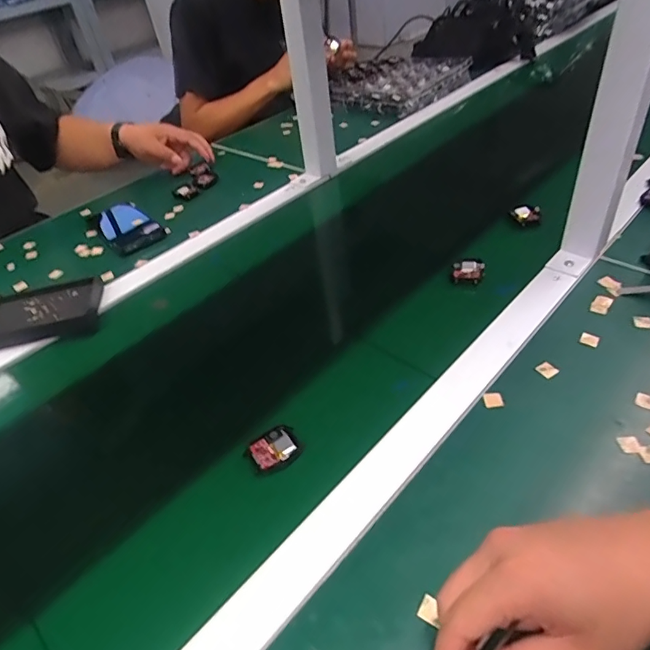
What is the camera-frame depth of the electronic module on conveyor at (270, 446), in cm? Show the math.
Edges: (253, 463), (295, 436)
Real span across the view ≈ 4.4 cm
Span in the image = sqrt((295 - 253)^2 + (463 - 436)^2) = 50 px
Focal length ≈ 490 px
Distance from the camera = focal length * real span / span in the image = 490 * 4.4 / 50 = 43.1 cm
